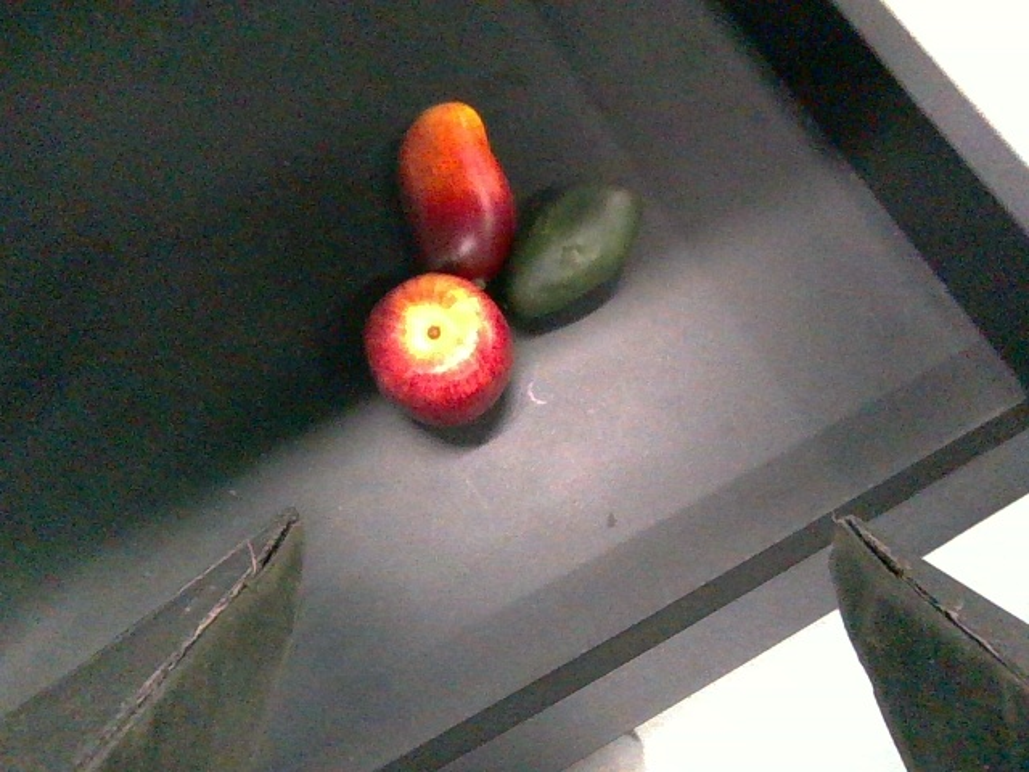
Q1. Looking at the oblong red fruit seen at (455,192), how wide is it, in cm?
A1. 6.0cm

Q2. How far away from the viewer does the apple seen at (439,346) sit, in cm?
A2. 30.3cm

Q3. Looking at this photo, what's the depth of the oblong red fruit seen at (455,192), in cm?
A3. 34.6cm

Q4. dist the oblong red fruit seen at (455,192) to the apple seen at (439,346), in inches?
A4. 3.8in

